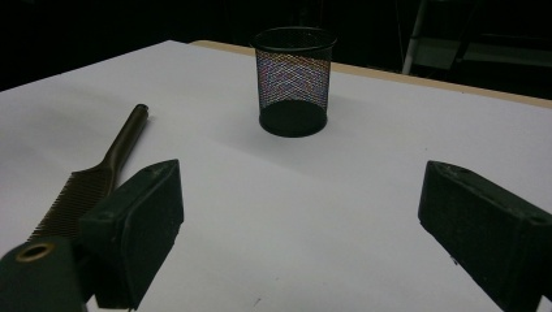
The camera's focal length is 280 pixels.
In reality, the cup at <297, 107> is 7.4 centimeters wide.
